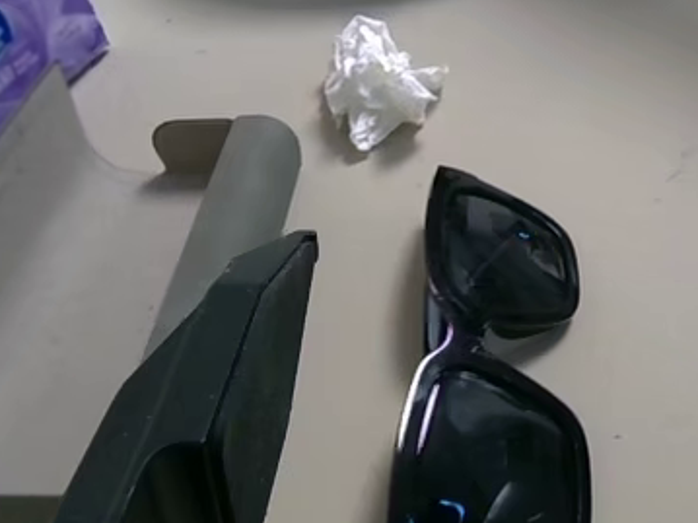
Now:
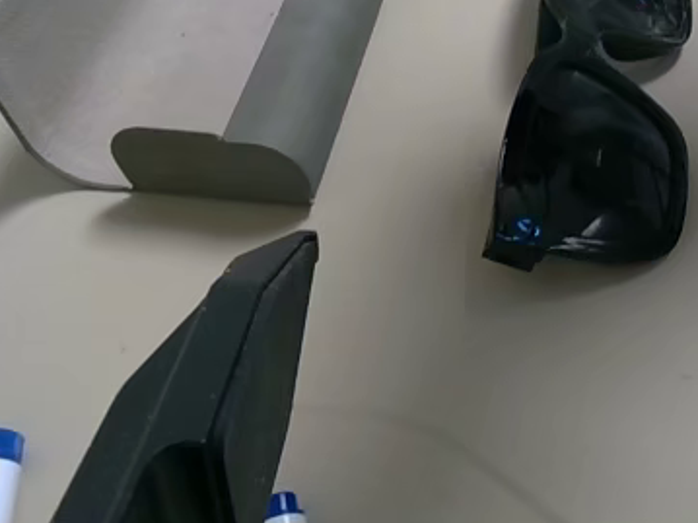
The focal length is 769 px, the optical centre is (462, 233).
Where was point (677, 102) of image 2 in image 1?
[574, 377]
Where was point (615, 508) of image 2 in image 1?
out of view
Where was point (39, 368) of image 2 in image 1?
out of view
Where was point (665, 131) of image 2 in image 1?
[562, 423]
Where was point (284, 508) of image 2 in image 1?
out of view
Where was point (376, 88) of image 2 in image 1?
hidden
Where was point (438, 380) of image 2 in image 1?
out of view
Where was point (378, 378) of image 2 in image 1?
out of view
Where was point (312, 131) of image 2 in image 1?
hidden
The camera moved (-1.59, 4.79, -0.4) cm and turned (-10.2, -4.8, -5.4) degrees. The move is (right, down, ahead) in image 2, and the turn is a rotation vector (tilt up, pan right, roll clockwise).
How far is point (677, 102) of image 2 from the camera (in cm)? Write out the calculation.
In image 1: (574, 377)
Lens distortion: small
Without the rotation = (574, 377) rotated by (10.2, 4.8, 5.4) degrees = (630, 253)
Disparity in y = 253 - 102 = 151 px
Pixels from centre = 253 - 233 = 20 px
Depth = (focal length × move down - pixels from centre × move ahead) / disparity = (769 × 4.79 - 20 × (-0.4)) / 151 = (3683.51 - (-8)) / 151 = 3691.51 / 151 = 24.4 cm
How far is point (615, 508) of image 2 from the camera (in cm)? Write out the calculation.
In image 1: out of view, so can't triangulate
Depth ≈ 17.1 cm
